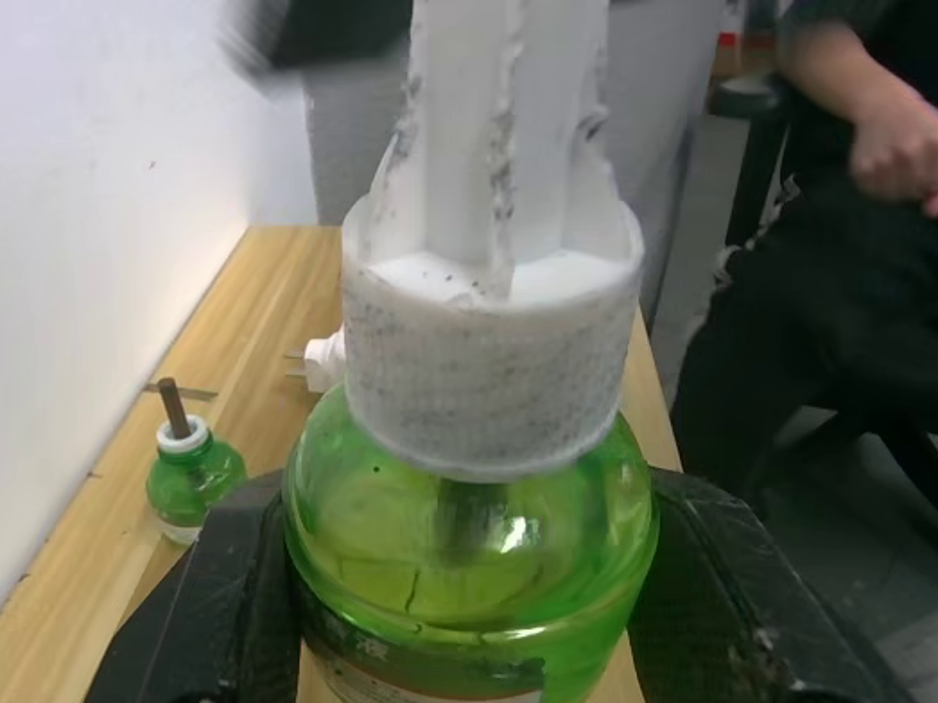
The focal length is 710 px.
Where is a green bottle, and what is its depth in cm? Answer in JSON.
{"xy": [540, 547], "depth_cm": 6.7}
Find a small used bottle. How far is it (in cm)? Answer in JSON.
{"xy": [198, 467], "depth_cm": 29.9}
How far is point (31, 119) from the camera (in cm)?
31.0
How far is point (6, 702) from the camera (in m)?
0.259
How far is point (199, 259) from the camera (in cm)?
48.7
